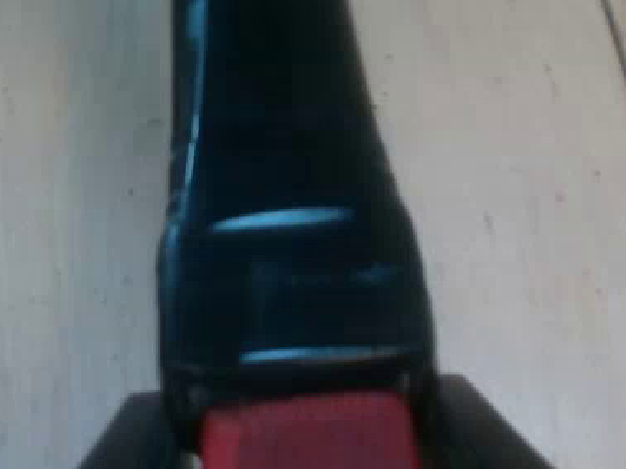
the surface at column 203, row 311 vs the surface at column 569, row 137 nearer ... the surface at column 203, row 311
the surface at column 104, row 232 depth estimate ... 23.5 cm
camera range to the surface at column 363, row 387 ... 9.9 cm
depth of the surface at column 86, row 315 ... 22.7 cm
